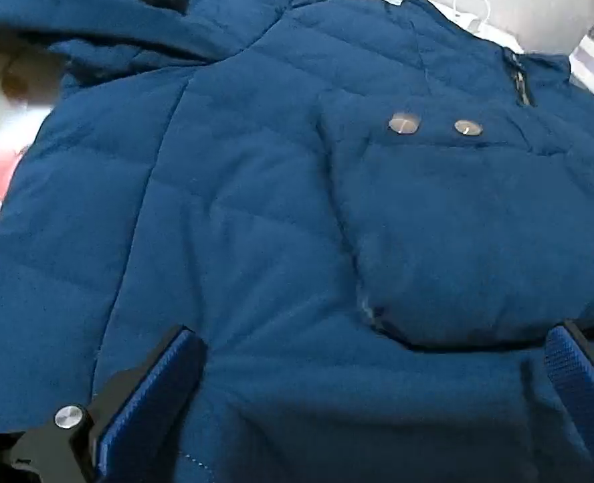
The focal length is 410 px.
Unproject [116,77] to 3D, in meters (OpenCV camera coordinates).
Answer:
(-0.084, -0.070, 0.162)

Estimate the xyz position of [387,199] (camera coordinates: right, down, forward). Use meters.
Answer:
(0.032, -0.015, 0.144)

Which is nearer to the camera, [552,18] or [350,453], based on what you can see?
[350,453]

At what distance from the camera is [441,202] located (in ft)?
0.467

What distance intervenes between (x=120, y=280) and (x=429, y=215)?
105 mm

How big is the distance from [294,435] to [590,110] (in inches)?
14.50

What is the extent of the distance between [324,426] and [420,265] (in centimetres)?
5.9

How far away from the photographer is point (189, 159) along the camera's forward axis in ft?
0.491

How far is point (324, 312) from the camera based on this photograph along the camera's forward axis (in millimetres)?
127

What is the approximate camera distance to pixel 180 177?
144 millimetres

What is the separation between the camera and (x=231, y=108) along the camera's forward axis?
0.172m

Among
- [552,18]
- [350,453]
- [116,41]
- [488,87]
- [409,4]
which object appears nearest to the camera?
[350,453]

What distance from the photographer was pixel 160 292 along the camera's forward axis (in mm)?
118

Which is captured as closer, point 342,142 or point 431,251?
point 431,251

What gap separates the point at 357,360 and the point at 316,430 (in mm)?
25

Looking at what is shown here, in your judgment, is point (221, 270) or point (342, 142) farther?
point (342, 142)

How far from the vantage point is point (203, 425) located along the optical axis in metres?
0.101

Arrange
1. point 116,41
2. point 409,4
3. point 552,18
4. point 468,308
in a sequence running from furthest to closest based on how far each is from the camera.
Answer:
point 552,18
point 409,4
point 116,41
point 468,308

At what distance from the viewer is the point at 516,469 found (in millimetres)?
103

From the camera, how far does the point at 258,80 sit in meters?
0.189

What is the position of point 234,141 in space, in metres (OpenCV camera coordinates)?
(-0.026, -0.039, 0.161)

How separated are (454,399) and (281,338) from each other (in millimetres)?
57

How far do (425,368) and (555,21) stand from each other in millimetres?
1174
